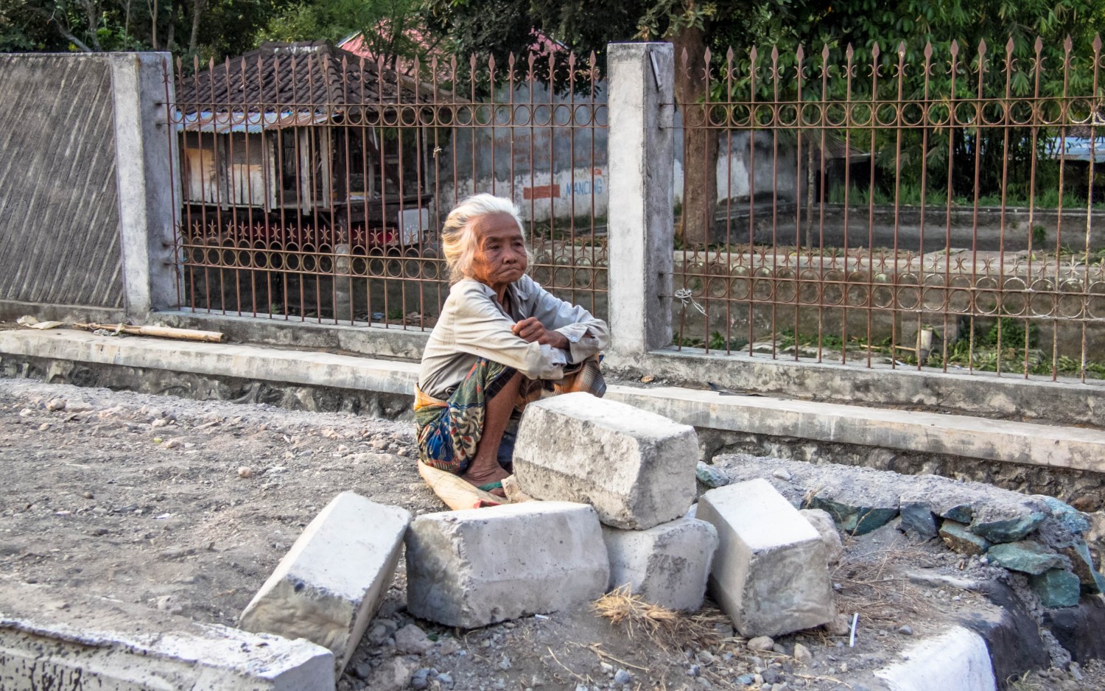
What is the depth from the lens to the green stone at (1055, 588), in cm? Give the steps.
Opposite edges: (1030, 583), (1080, 583)
True size across the line of sight ≈ 20.8 cm
Size in the image = 1080 − 1030 = 50 px
Focal length ≈ 1110 px
Depth = focal length × true size ÷ size in the image = 1110 × 20.8 ÷ 50 = 461.8 cm
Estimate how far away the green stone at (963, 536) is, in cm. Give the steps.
Opposite edges: (942, 521), (985, 552)
True size across the line of sight ≈ 22.3 cm
Size in the image = √((985 − 942)² + (552 − 521)²) = 53 px
Depth = focal length × true size ÷ size in the image = 1110 × 22.3 ÷ 53 = 467.0 cm
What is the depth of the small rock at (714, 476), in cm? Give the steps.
Opposite edges: (697, 464), (728, 483)
True size across the line of sight ≈ 17.3 cm
Size in the image = √((728 − 697)² + (483 − 464)²) = 36 px
Depth = focal length × true size ÷ size in the image = 1110 × 17.3 ÷ 36 = 533.4 cm
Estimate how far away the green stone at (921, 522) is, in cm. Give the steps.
Opposite edges: (922, 500), (922, 539)
True size across the line of sight ≈ 16.9 cm
Size in the image = 539 − 500 = 39 px
Depth = focal length × true size ÷ size in the image = 1110 × 16.9 ÷ 39 = 481.0 cm
